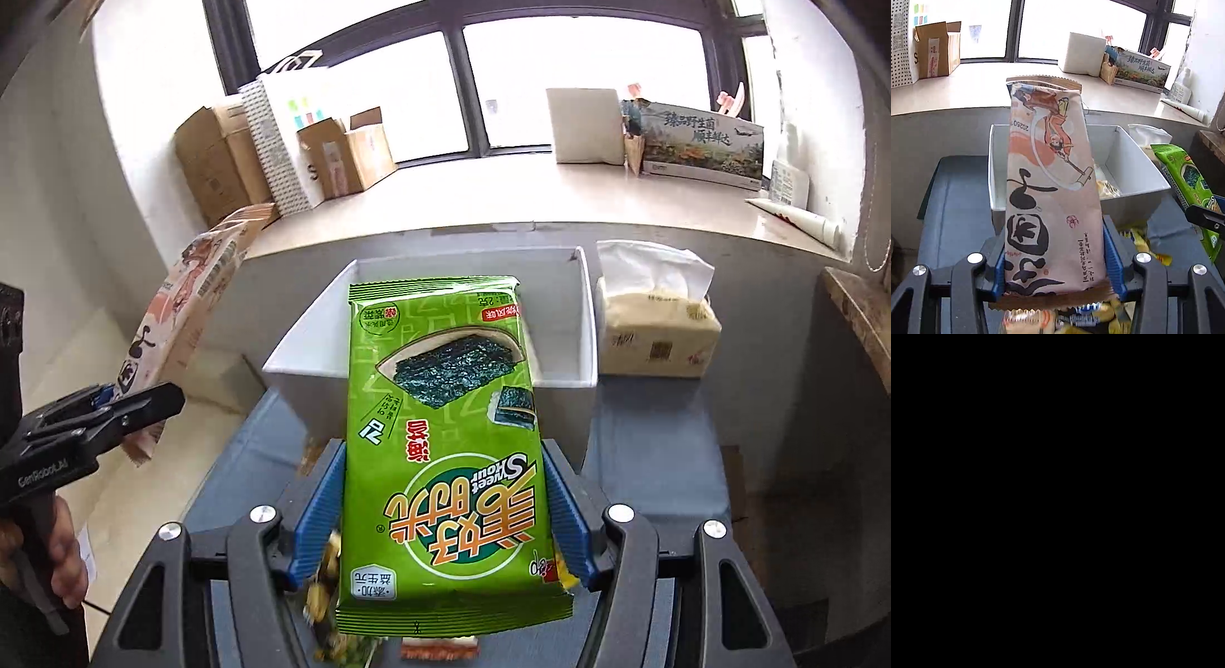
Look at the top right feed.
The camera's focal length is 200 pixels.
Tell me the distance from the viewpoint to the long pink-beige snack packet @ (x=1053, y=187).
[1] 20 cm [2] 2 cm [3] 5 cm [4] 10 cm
[4] 10 cm
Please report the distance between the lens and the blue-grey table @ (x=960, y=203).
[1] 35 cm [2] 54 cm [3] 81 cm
[1] 35 cm
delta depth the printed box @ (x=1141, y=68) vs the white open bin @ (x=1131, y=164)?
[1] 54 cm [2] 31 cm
[2] 31 cm
